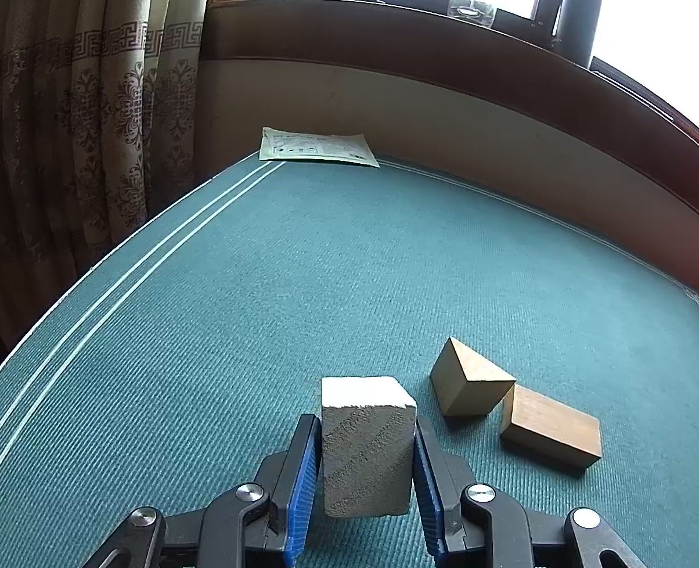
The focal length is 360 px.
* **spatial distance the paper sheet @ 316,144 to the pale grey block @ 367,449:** 42.2 cm.
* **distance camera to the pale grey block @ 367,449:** 10.3 cm.
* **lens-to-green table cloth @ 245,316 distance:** 19.7 cm.
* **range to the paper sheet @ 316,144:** 44.8 cm.
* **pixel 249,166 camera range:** 37.7 cm.
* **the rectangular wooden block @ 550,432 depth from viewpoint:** 14.7 cm.
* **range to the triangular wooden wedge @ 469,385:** 14.8 cm.
